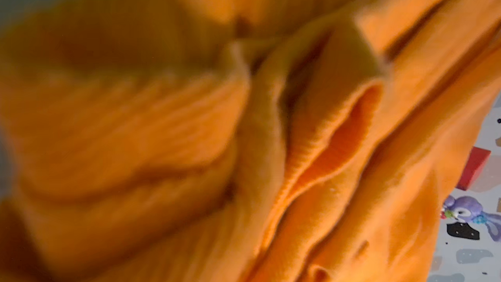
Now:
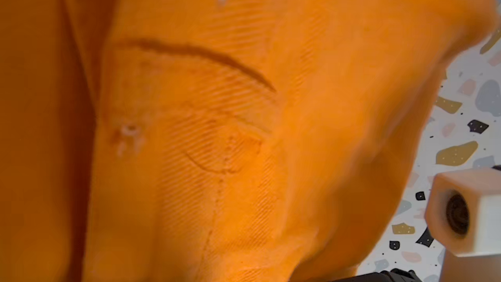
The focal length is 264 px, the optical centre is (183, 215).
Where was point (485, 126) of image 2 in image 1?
out of view
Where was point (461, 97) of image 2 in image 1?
out of view
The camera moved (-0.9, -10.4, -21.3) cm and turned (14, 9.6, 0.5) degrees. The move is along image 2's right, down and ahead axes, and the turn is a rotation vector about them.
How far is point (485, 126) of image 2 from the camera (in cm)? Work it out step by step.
In image 1: out of view, so can't triangulate
Estimated depth ≈ 50.1 cm
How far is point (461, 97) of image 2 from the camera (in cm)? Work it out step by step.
In image 1: out of view, so can't triangulate
Estimated depth ≈ 51.9 cm
